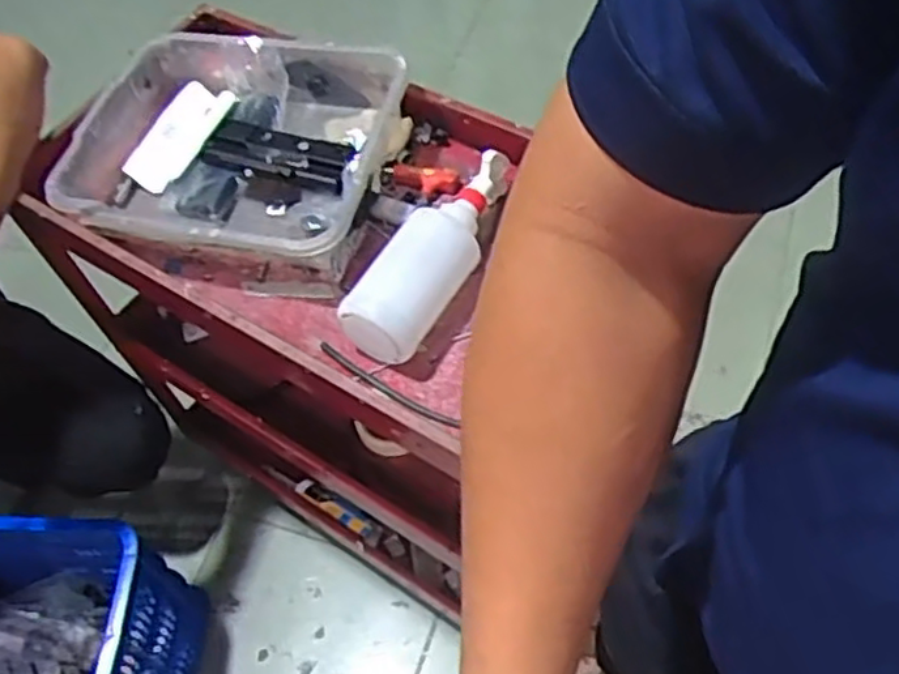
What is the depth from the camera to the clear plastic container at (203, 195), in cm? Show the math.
Edges: (79, 124), (383, 162)
Physical size across the view: about 34.3 cm
Size in pixels = sqrt((383 - 79)^2 + (162 - 124)^2) = 306 px
Focal length: about 860 px
Depth = focal length * physical size / size in pixels = 860 * 34.3 / 306 = 96.4 cm
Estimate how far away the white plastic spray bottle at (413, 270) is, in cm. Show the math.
Edges: (502, 152), (361, 352)
Physical size across the view: about 24.0 cm
Size in pixels = sqrt((502 - 361)^2 + (352 - 152)^2) = 245 px
Depth = focal length * physical size / size in pixels = 860 * 24.0 / 245 = 84.2 cm
